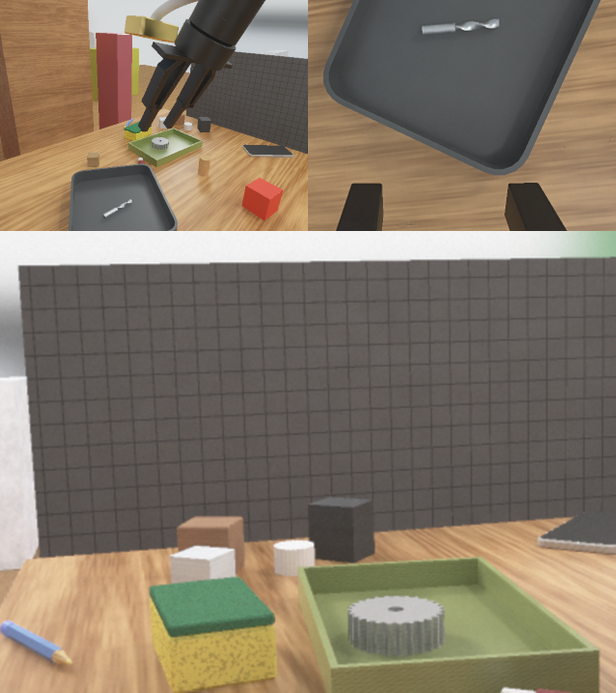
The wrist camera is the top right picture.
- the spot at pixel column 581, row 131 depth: 34.0 cm.
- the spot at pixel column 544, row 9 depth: 33.6 cm.
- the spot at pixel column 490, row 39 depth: 33.7 cm.
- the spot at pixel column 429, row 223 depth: 34.4 cm.
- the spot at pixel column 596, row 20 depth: 33.8 cm.
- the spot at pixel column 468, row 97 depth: 33.8 cm.
